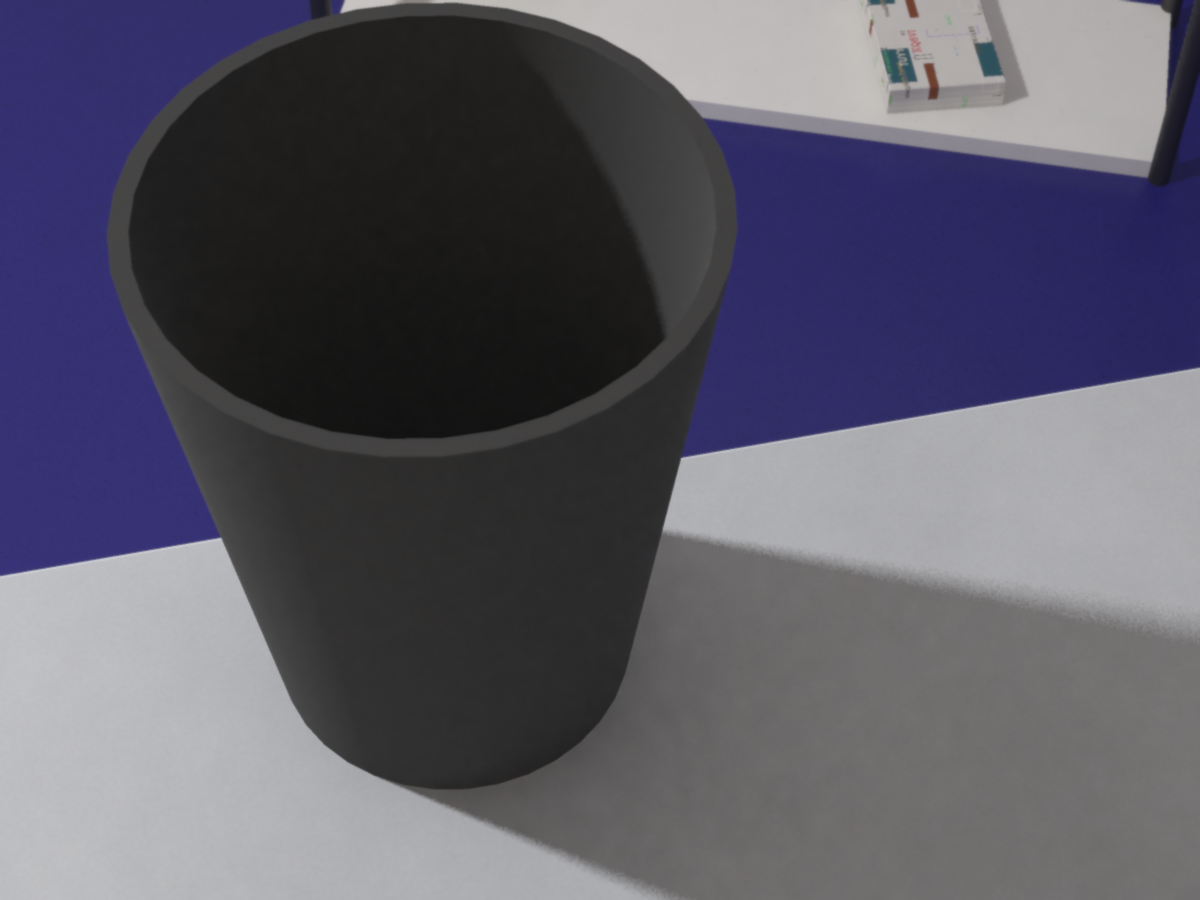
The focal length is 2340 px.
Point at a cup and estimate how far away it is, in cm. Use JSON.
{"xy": [432, 307], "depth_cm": 40.0}
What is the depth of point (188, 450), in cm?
33.9
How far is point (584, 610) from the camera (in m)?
0.36
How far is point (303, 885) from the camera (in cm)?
38.8
